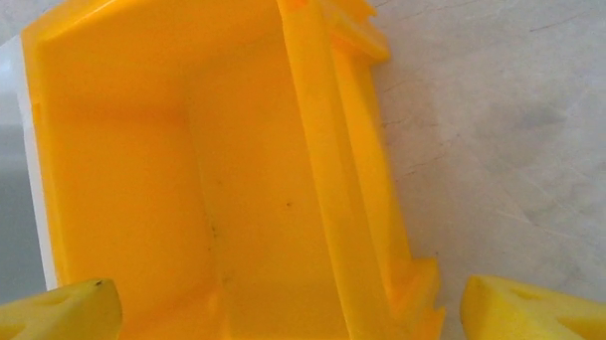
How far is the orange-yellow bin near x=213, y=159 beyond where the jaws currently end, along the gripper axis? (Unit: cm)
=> Estimated 10.9 cm.
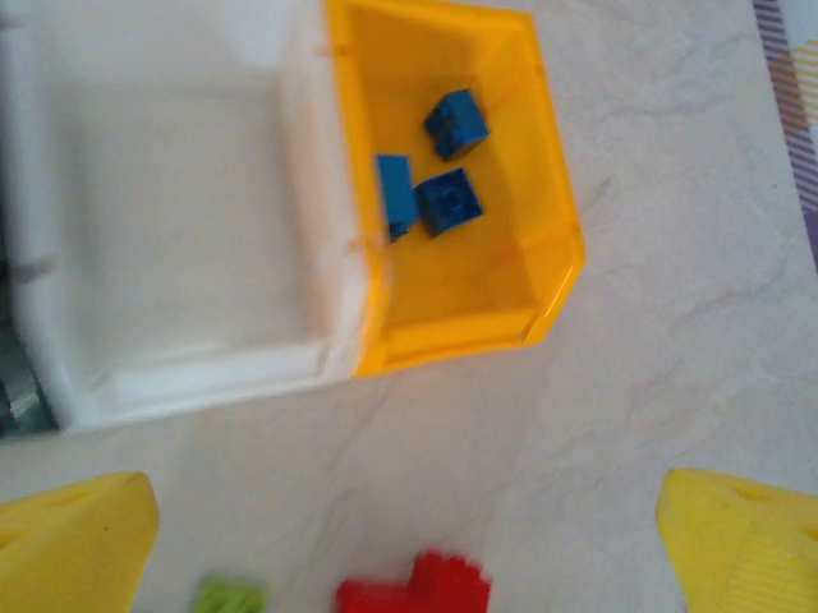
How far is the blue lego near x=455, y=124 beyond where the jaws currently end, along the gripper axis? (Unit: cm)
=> Estimated 24.6 cm.
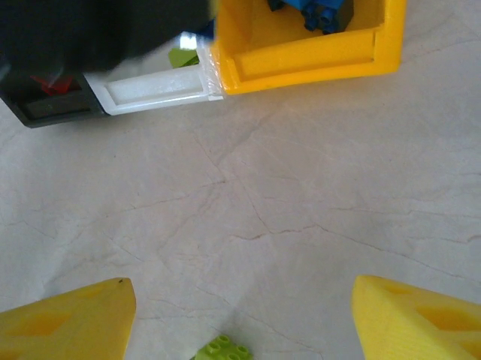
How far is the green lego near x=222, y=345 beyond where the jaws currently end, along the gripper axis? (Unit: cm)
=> Estimated 7.2 cm.
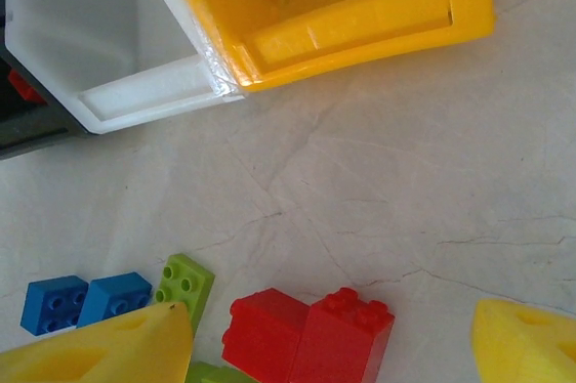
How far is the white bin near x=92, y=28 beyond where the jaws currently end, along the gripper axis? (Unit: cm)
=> Estimated 19.9 cm.
